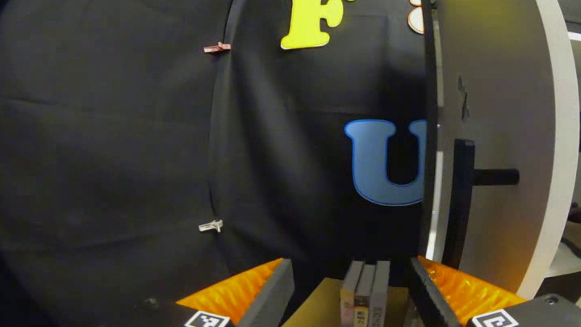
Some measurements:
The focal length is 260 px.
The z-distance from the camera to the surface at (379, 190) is 0.821 metres.
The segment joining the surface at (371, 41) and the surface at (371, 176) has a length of 0.525 metres.
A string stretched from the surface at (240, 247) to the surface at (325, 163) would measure 0.504 metres.
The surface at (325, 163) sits 0.869 metres from the camera.
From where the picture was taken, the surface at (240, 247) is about 0.959 metres away.
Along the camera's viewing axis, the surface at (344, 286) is 0.501 metres out.
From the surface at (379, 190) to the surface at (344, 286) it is 0.424 metres.
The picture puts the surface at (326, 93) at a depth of 0.833 metres.
